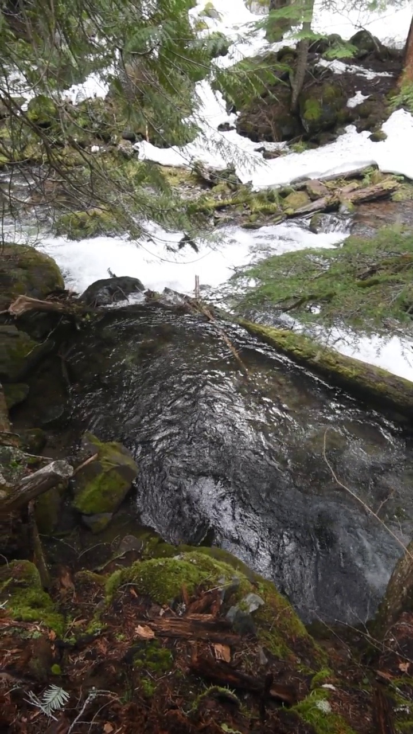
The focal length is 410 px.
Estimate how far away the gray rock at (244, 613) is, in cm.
260.9
